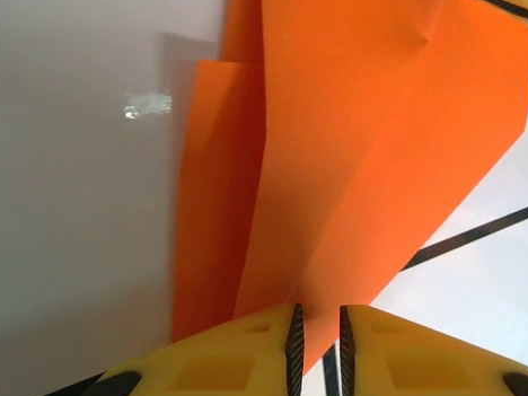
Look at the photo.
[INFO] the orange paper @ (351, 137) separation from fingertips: 40 mm
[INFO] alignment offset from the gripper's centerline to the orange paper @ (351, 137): 6 mm right, then 34 mm up
